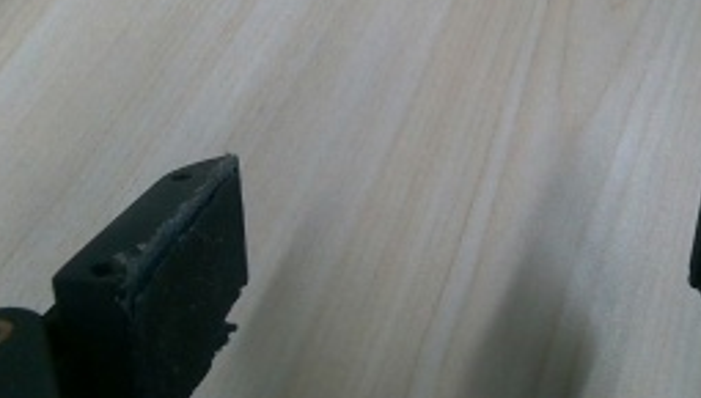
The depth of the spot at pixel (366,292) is 12 centimetres.
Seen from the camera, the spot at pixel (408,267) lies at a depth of 12 centimetres.
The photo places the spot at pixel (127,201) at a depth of 13 centimetres.
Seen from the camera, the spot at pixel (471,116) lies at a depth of 13 centimetres.
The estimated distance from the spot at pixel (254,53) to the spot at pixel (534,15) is 7 centimetres.
